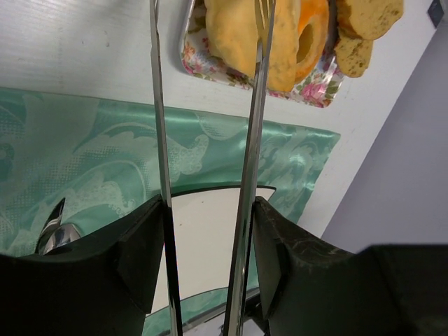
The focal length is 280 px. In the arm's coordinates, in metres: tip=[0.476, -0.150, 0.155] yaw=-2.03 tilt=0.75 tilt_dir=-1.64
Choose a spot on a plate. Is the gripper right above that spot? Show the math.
Plate: pixel (316, 91)
Going straight down, the gripper lands at: (112, 122)
Offset right in the image: about 0.310 m
Offset up in the image: about -0.045 m, ignoring height (the point only appears above the landing spot because of the viewpoint)
Image right, in the arm's axes = (cos(yaw), sin(yaw)) = (cos(-2.03), sin(-2.03)) = (-0.443, -0.896)
Image up, in the arm's axes = (-sin(yaw), cos(yaw)) = (0.896, -0.443)
Move = offset right * image right + offset up * image up = 0.310 * (-0.443, -0.896) + (-0.045) * (0.896, -0.443) = (-0.178, -0.258) m
Goal = tip + move = (0.476, -0.150) + (-0.178, -0.258) = (0.298, -0.408) m
Length of the move = sqrt((-0.178)^2 + (-0.258)^2) = 0.313 m
Lined up (within 0.02 m)? 0.313 >= 0.02, so no
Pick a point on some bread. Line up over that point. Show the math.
Bread: pixel (362, 19)
Going straight down, the gripper lands at: (112, 122)
Offset right in the image: about 0.296 m
Offset up in the image: about 0.057 m
Image right, in the arm's axes = (cos(yaw), sin(yaw)) = (cos(-2.03), sin(-2.03)) = (-0.443, -0.896)
Image up, in the arm's axes = (-sin(yaw), cos(yaw)) = (0.896, -0.443)
Move = offset right * image right + offset up * image up = 0.296 * (-0.443, -0.896) + 0.057 * (0.896, -0.443) = (-0.080, -0.290) m
Goal = tip + move = (0.476, -0.150) + (-0.080, -0.290) = (0.396, -0.440) m
Length of the move = sqrt((-0.080)^2 + (-0.290)^2) = 0.301 m
Lined up before the move (within 0.02 m)? 0.301 >= 0.02, so no
